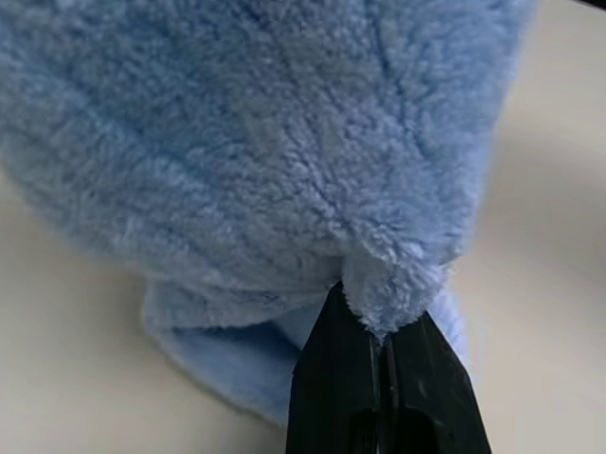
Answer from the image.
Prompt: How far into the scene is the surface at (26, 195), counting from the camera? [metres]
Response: It's 0.093 metres away.

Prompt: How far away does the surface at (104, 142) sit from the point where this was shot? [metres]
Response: 0.083 metres.

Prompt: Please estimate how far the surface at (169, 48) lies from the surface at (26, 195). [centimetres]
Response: About 4.4 centimetres.

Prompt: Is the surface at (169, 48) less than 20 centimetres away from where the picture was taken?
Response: yes

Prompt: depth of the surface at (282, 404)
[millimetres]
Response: 133 millimetres from the camera.

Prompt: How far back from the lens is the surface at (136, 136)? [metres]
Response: Maybe 0.082 metres.

